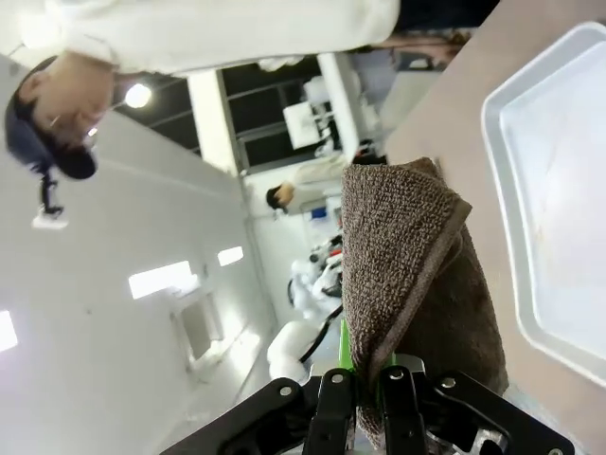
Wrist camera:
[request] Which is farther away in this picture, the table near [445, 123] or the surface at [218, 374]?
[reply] surface at [218, 374]
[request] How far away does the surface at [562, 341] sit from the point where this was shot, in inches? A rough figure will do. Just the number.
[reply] 14
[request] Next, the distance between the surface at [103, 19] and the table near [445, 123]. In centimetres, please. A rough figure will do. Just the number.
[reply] 64
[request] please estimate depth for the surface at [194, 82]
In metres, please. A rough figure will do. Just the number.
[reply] 5.31
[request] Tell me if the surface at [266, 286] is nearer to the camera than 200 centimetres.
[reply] no
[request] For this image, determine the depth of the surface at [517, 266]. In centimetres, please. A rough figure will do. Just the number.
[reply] 43
